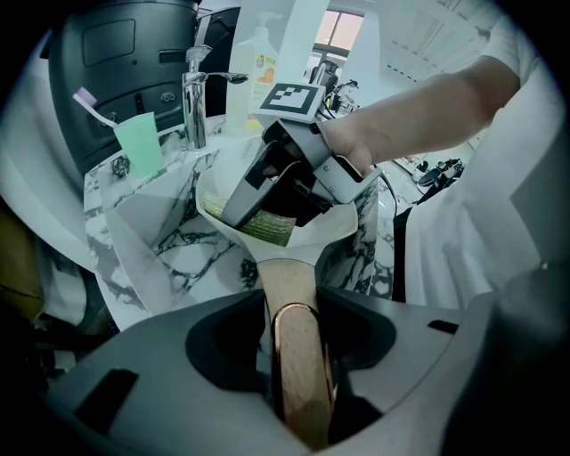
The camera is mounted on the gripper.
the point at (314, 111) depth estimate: 105 millimeters
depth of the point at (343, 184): 130 millimeters
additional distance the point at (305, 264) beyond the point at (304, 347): 62 millimeters
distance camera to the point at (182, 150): 224 millimeters
